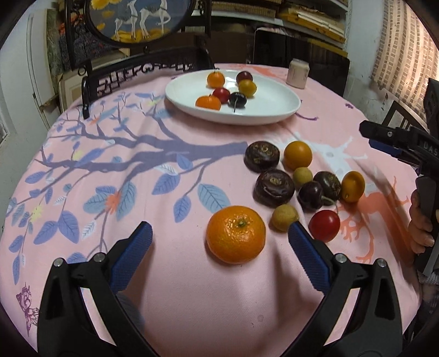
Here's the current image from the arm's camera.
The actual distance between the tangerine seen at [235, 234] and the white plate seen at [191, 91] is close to 31.5 cm.
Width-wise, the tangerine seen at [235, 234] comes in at 4.4 cm.
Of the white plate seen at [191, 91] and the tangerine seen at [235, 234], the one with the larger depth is the white plate.
